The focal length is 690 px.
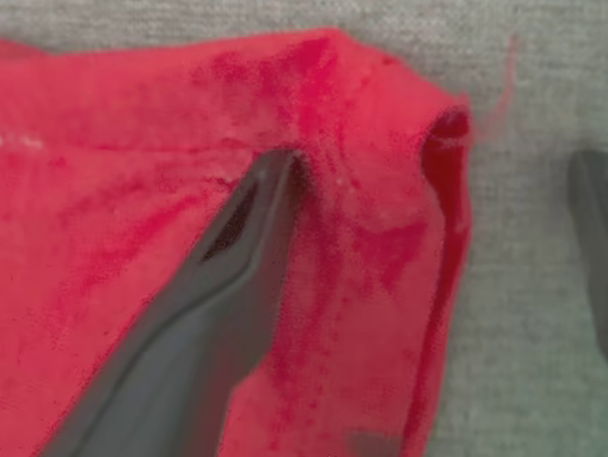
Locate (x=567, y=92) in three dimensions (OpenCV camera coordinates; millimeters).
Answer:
(42, -22, 105)

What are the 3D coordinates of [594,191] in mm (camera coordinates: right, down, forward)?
(39, -5, 89)

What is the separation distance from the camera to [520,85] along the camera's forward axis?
10.7cm

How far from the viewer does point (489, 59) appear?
0.356 feet

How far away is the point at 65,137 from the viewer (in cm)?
12.8

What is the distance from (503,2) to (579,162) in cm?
3.1

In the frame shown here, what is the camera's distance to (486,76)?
109 mm

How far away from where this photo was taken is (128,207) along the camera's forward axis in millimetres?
128

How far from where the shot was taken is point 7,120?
0.426 ft

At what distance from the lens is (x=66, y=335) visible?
0.437ft

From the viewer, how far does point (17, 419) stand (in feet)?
0.45

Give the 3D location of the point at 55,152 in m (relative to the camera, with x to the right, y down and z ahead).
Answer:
(-0.044, -0.014, 0.132)

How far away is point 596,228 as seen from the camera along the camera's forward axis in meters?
0.09
